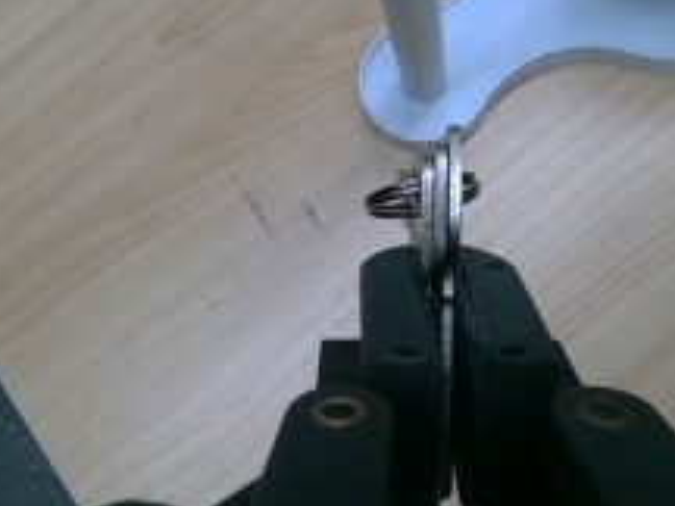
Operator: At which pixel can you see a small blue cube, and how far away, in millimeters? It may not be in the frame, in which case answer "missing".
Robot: missing
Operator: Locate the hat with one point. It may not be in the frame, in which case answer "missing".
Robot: missing
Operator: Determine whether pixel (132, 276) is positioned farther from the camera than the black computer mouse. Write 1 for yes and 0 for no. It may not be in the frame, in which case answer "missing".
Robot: missing
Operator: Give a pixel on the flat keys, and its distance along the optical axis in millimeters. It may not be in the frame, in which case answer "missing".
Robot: (445, 198), 101 mm
